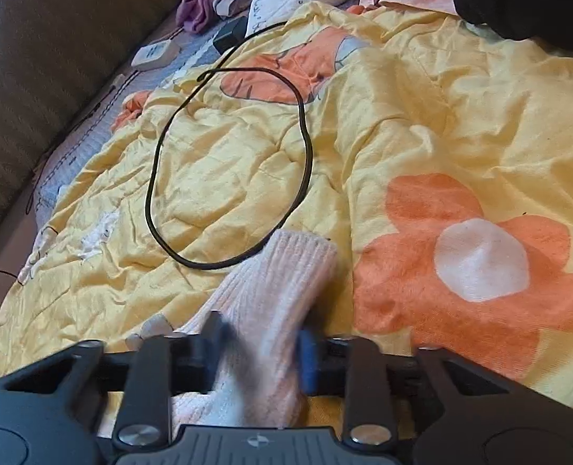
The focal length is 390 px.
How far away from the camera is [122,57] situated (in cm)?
107.6

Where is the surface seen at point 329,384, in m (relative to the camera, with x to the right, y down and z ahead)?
(0.011, 0.036, 0.089)

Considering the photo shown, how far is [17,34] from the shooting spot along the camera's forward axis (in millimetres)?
860

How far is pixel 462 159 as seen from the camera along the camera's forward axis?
5.87 inches

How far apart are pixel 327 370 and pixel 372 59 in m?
0.166

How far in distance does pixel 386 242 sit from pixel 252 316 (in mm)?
48

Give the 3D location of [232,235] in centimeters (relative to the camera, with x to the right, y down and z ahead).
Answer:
(-2.5, 0.1, 18.4)

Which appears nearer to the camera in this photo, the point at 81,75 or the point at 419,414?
the point at 419,414

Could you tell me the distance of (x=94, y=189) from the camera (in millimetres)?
399

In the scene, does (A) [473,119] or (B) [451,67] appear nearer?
(A) [473,119]

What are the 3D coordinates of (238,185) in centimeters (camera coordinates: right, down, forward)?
(-2.5, -2.5, 20.3)

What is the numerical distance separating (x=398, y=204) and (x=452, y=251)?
0.090 ft

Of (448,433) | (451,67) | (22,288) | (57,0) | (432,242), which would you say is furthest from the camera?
(57,0)

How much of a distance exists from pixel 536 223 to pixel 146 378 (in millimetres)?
129

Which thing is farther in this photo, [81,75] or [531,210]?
[81,75]

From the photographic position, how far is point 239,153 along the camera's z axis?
22.6cm

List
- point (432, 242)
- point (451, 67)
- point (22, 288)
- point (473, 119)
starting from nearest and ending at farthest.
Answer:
1. point (432, 242)
2. point (473, 119)
3. point (451, 67)
4. point (22, 288)

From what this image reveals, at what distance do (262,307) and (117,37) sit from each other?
1.229 metres

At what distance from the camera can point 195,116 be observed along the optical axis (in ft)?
0.980

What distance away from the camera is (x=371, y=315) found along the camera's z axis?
0.110 m

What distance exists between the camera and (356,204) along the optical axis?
142 mm

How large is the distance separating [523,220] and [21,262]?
1.369m

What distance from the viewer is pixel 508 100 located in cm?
14.6
